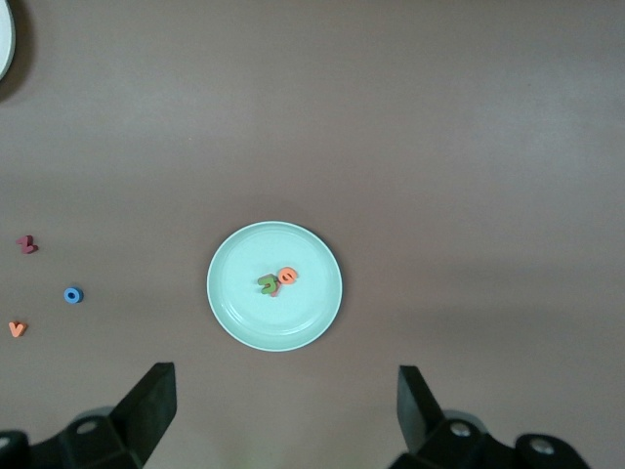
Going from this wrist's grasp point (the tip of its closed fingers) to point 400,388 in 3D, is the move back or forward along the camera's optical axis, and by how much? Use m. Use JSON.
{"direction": "back", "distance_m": 0.021}

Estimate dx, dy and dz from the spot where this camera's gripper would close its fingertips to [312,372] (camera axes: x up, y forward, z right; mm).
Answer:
(-158, 438, 8)

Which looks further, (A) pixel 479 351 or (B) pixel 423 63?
(A) pixel 479 351

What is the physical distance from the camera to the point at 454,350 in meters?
0.58

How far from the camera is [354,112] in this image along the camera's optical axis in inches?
20.85

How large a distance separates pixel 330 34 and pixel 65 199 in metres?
0.46

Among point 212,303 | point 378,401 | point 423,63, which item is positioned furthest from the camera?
point 378,401

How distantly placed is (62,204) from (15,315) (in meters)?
0.20

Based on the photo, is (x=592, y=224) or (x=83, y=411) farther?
(x=83, y=411)

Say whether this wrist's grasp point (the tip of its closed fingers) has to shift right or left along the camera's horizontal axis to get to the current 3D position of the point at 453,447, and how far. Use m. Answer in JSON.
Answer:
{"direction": "right", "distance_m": 0.047}

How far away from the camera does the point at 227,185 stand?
0.56 meters

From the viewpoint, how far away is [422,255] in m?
0.56

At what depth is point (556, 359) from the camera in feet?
1.90

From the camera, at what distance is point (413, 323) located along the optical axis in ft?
1.90

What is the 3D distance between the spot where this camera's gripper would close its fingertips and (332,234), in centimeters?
40.4

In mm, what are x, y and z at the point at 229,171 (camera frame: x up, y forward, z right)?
(94, 552, -124)

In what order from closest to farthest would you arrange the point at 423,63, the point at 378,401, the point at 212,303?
the point at 423,63 < the point at 212,303 < the point at 378,401

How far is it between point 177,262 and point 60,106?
28.2cm

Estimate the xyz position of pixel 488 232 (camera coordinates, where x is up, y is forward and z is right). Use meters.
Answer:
(0.006, 0.551, 0.254)

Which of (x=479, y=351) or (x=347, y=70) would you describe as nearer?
(x=347, y=70)

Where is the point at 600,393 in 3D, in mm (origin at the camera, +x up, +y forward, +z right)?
(-246, 586, 446)

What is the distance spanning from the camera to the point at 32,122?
55.1 cm

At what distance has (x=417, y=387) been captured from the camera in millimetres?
127

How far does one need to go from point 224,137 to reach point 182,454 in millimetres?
533

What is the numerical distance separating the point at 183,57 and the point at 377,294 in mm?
443

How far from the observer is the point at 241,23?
515 millimetres

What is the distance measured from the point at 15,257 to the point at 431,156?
0.66 metres
